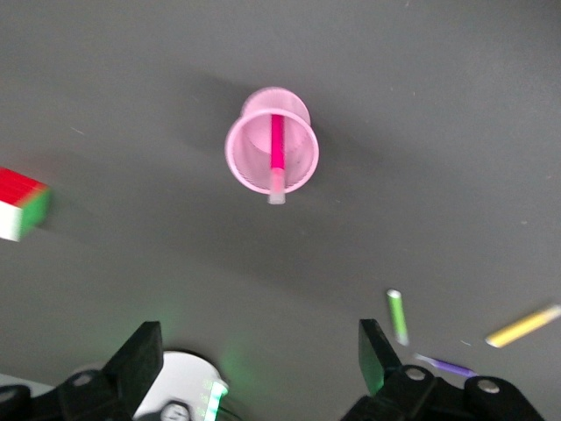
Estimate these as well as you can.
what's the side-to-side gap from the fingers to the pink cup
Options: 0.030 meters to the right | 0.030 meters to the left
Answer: 0.030 meters to the left
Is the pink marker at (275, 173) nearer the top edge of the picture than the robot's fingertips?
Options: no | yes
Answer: yes
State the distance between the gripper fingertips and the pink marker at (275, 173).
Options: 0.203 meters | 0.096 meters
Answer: 0.203 meters
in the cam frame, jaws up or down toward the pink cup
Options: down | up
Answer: up
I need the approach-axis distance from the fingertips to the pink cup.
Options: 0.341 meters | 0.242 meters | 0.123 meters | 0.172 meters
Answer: 0.242 meters
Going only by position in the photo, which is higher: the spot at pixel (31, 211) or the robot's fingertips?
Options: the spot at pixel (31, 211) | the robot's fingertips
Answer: the spot at pixel (31, 211)
